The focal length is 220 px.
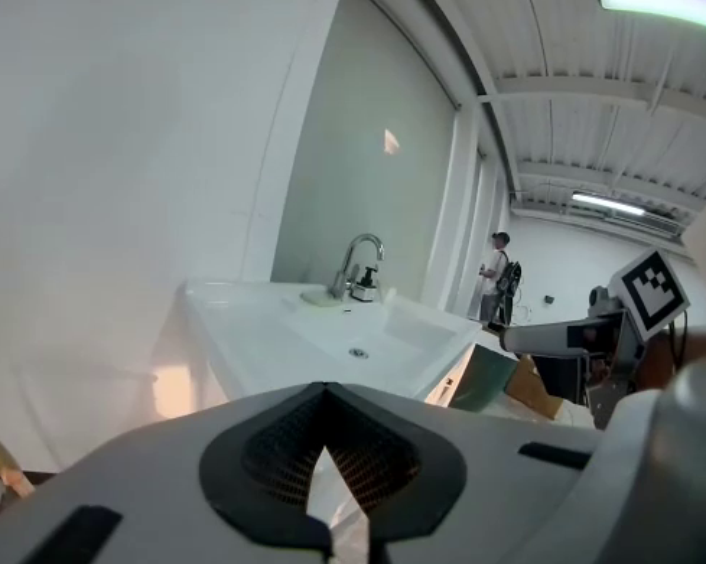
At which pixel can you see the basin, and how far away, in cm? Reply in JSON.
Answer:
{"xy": [293, 336], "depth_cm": 47.4}

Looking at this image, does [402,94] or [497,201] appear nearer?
[402,94]

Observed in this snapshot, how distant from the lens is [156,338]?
0.417 metres

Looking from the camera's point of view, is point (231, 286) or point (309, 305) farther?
point (309, 305)

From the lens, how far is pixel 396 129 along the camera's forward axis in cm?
113.5

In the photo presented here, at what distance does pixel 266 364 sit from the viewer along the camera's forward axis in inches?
13.05

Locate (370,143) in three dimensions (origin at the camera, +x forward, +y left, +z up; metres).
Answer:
(1.006, -0.105, 0.710)

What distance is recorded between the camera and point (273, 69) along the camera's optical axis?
444 mm

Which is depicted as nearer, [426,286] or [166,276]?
[166,276]

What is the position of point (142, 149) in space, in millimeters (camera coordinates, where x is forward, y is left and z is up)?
(294, 452, 292)

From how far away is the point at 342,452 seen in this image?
0.302 feet

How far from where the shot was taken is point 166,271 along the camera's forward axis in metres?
0.409

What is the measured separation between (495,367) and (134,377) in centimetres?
163.3

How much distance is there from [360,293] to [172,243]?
0.673 metres

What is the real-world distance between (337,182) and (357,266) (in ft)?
1.297

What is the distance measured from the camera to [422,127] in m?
1.352

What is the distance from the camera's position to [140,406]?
40.0cm

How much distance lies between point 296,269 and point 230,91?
658 millimetres
